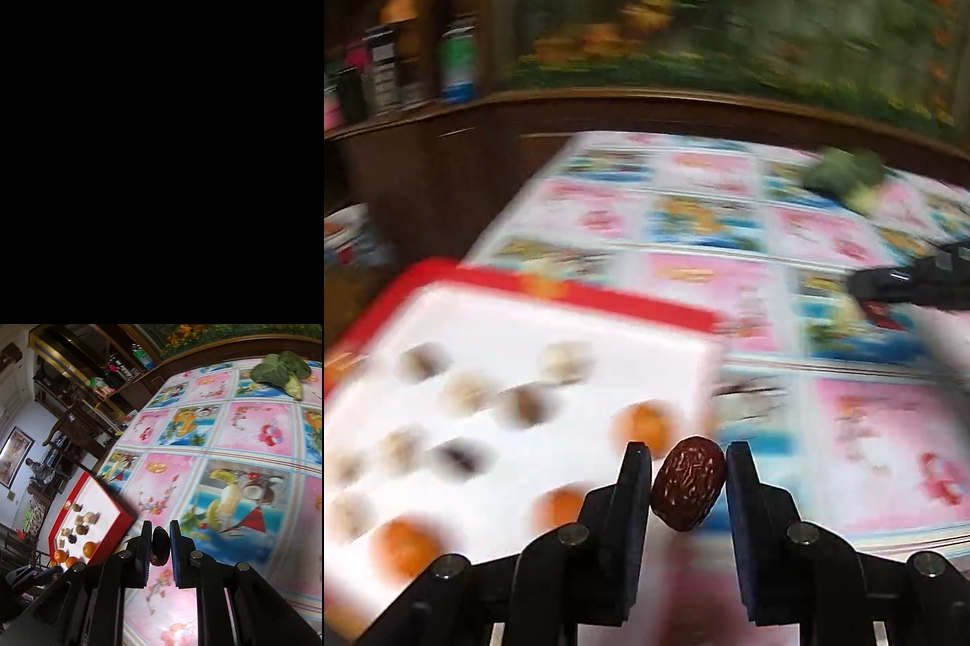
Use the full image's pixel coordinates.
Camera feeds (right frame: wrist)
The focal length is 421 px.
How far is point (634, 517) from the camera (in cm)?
8.9
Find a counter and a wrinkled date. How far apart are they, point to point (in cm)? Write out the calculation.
Counter: pixel (897, 430), depth ≈ 27.4 cm
Wrinkled date: pixel (689, 490), depth ≈ 11.2 cm
Difference across the image ≈ 15.3 cm
Depth difference = 27.4 − 11.2 = 16.2 cm
Distance = √(difference across the image² + depth difference²) = √(15.3² + 16.2²) = 22.3 cm
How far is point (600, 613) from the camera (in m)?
0.066
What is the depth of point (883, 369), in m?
0.318
